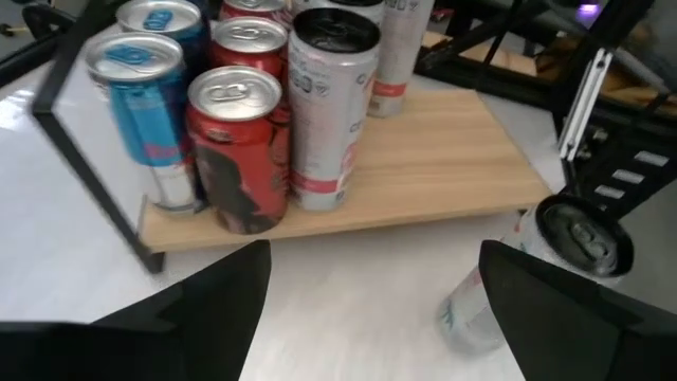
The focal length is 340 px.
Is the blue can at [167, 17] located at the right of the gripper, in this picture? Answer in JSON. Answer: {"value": false}
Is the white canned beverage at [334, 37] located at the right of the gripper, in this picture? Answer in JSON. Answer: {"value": false}
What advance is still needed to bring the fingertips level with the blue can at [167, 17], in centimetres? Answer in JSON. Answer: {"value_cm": 16.6}
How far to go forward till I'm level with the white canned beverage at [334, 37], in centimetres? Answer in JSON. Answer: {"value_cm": 12.8}
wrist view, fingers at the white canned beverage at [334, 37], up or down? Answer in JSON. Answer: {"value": "up"}
